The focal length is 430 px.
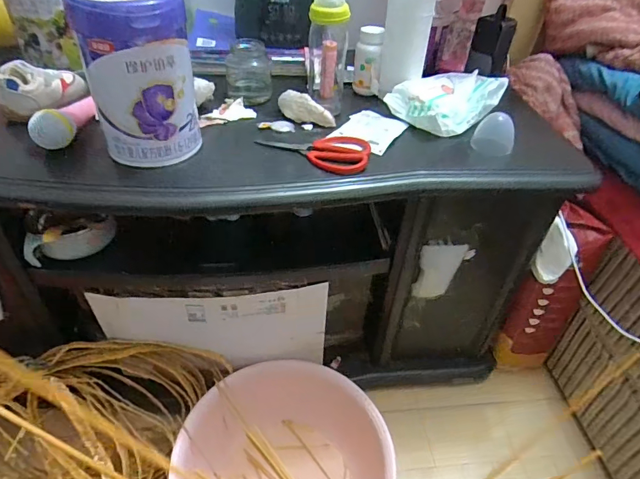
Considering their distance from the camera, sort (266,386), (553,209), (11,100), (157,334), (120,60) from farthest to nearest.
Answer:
(266,386), (157,334), (553,209), (11,100), (120,60)

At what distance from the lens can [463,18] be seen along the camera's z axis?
83.0 centimetres

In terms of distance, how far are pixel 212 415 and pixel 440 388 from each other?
468mm

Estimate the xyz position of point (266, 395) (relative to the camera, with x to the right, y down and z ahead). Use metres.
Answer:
(-0.105, 0.309, 0.852)

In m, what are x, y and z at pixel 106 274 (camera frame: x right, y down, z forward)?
(-0.360, 0.059, 0.725)

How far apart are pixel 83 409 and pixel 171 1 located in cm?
64.4

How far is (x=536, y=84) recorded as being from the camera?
84.4 cm

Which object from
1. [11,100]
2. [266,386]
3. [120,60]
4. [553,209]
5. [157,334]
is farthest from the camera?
[266,386]

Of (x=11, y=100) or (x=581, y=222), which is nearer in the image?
(x=11, y=100)

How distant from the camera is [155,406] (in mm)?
780

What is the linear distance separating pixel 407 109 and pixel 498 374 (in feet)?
1.979

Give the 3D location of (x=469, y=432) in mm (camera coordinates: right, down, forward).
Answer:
(308, 398, 885)

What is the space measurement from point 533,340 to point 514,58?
24.91 inches

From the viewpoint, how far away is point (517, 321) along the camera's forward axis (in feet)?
2.861

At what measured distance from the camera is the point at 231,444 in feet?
2.626

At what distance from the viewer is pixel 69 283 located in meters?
0.694

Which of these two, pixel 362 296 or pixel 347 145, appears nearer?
pixel 347 145

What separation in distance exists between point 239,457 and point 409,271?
0.470 metres

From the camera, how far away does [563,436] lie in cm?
86.9

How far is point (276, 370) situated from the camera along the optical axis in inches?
33.39

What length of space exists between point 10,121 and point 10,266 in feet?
0.710

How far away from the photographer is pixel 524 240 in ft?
2.446

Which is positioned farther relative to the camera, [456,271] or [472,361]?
[472,361]
